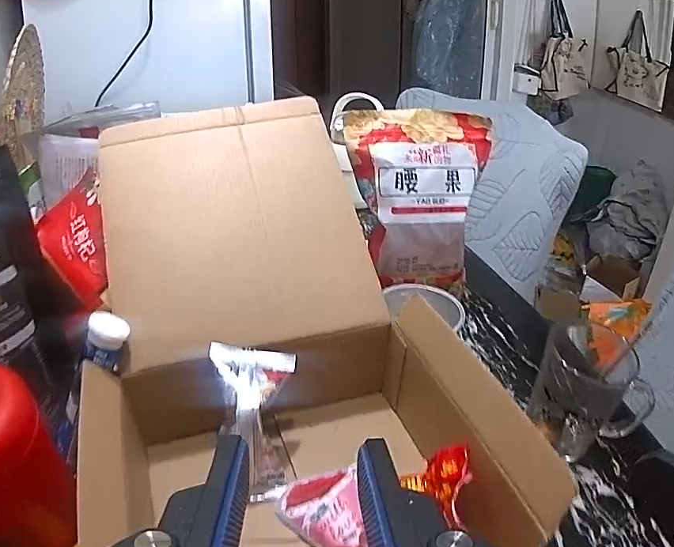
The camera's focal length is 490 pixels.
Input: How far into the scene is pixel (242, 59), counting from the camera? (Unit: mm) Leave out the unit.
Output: 944
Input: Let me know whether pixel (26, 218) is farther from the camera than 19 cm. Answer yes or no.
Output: yes
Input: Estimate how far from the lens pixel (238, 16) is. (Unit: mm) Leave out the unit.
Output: 893
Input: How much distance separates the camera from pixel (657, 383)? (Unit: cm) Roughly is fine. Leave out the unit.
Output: 65
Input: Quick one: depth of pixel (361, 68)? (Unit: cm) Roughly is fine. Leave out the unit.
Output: 339
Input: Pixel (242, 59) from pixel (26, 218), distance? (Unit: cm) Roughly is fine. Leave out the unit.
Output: 76
